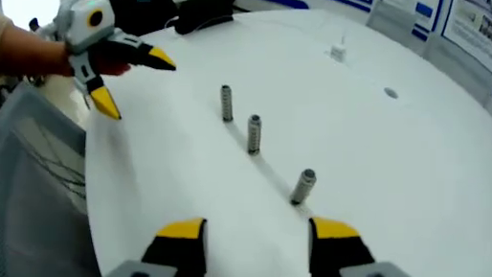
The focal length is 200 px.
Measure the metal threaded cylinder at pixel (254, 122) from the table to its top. 0.057 meters.
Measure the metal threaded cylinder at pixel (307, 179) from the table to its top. 0.055 meters.
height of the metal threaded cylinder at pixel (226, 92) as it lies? 0.056 meters.
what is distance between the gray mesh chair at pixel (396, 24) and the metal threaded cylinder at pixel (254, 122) 1.905 meters.
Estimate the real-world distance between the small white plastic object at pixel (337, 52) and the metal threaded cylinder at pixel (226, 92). 0.342 meters.
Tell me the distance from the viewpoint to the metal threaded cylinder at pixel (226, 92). 0.263 meters.
